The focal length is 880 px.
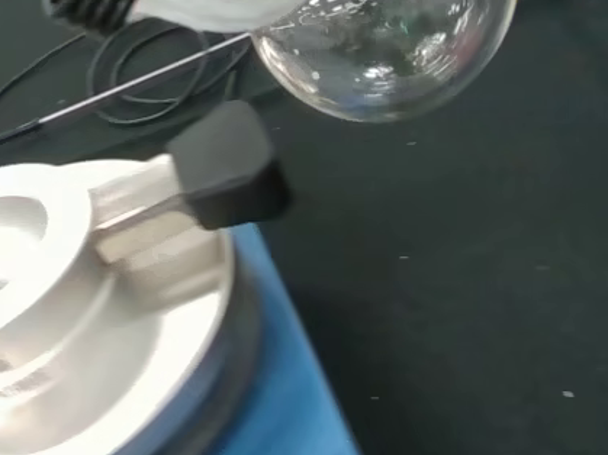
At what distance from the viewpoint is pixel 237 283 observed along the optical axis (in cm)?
26.8

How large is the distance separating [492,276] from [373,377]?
0.214ft

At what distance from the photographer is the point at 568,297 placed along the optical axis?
0.343 metres

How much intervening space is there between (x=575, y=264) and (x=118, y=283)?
0.185 meters

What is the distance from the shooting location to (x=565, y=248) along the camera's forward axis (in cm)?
36.1

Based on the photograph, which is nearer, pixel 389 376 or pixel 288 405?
pixel 288 405

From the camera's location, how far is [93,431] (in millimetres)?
236

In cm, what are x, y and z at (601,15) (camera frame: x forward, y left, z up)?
(46.2, -15.0, 10.8)

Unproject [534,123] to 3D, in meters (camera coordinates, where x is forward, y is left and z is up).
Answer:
(0.418, -0.107, 0.048)

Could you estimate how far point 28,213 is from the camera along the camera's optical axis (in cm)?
27.5

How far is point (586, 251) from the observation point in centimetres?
35.7

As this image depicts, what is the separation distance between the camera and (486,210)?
387 millimetres

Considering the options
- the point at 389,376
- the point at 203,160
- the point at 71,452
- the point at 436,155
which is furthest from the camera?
the point at 436,155

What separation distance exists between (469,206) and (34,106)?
0.299 m

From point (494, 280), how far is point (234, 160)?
14.6 centimetres

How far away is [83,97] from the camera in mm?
546

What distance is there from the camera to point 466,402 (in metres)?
0.322

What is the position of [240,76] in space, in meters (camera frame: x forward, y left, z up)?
(0.514, 0.037, 0.088)

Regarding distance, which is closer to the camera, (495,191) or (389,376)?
(389,376)

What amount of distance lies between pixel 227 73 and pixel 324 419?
0.305m

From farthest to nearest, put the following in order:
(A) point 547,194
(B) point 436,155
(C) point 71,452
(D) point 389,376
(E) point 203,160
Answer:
1. (B) point 436,155
2. (A) point 547,194
3. (D) point 389,376
4. (E) point 203,160
5. (C) point 71,452

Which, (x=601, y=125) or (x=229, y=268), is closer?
(x=229, y=268)

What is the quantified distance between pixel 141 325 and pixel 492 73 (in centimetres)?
26.4
